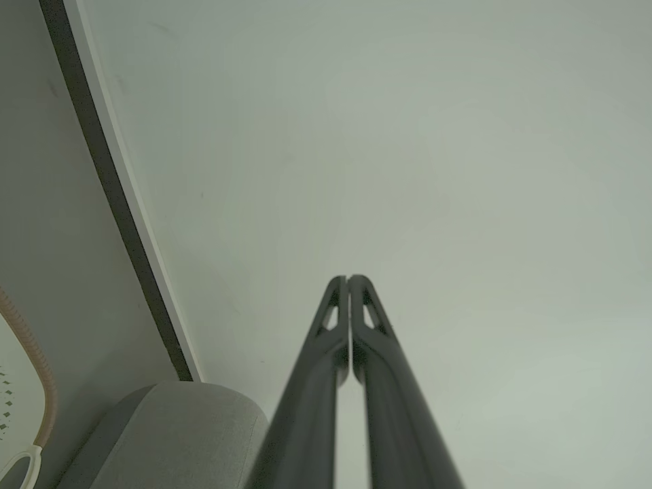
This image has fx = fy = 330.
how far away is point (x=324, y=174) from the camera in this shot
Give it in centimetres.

62.7 cm.

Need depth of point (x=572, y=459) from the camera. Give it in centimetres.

103.4 cm.

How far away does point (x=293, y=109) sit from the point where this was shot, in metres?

0.576 m.

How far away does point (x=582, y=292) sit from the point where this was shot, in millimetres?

701 mm.

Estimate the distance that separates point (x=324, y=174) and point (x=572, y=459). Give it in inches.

50.8 in.

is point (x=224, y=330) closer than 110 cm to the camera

Yep.

